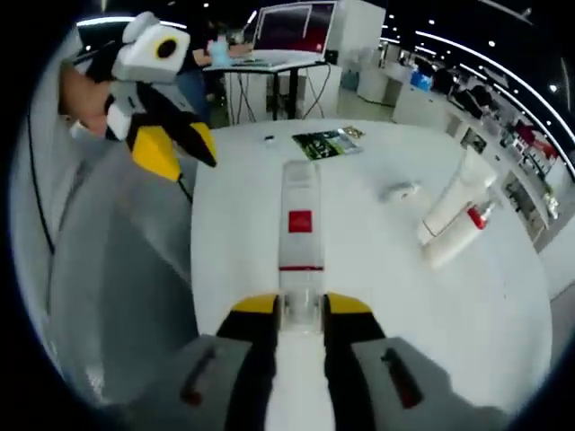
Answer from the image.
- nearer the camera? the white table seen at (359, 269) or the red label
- The red label.
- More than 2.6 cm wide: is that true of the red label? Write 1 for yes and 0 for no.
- 0
